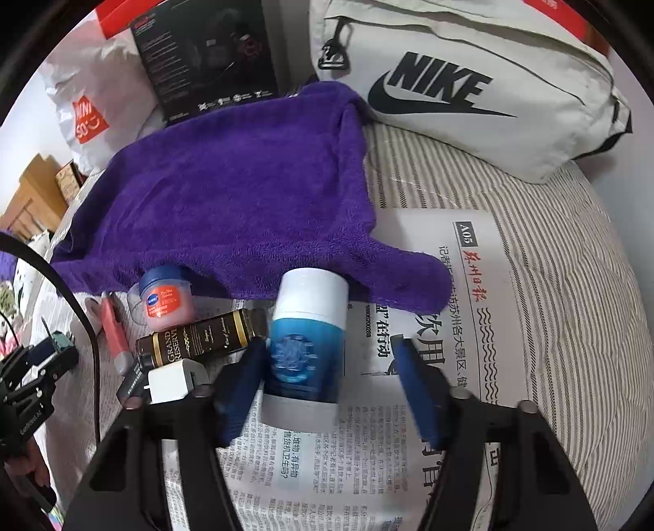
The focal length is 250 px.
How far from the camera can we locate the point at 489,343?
12.4cm

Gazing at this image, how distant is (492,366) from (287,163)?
0.220 m

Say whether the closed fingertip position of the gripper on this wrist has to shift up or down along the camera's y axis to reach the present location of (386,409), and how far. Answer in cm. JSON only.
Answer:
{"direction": "down", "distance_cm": 3.1}

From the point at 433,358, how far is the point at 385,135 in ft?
0.721

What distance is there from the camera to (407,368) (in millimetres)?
91

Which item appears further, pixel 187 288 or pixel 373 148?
pixel 373 148

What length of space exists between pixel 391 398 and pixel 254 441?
0.077 meters

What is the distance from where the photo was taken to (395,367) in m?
0.126

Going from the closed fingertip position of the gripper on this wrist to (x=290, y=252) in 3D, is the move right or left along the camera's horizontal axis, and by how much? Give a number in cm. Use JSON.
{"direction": "left", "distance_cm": 2.2}

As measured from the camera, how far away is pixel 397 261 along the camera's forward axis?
117 millimetres

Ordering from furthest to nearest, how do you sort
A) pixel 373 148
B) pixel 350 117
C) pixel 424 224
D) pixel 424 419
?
pixel 373 148, pixel 350 117, pixel 424 224, pixel 424 419

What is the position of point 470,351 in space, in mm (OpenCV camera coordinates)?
(78, 42, 124)

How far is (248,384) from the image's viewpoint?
84mm

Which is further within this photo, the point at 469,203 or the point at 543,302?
the point at 469,203

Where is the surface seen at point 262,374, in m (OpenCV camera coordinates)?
(-0.030, 0.041, 0.099)

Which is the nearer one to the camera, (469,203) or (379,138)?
(469,203)

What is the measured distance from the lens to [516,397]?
10.6cm

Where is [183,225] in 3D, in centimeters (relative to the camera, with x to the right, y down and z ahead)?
(-12.6, -4.4, 18.2)

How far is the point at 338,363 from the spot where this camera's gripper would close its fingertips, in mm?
22

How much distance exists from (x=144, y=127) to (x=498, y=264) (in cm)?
52.0

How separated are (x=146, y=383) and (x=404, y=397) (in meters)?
0.156

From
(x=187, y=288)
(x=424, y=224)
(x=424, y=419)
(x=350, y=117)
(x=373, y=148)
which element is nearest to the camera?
(x=424, y=419)

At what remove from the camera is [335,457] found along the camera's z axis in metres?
0.104

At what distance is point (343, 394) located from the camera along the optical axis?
0.398ft

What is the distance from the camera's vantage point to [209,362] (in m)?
0.133

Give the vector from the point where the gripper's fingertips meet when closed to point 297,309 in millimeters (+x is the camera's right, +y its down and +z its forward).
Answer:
(-16, -22, -19)

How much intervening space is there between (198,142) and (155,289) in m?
0.219
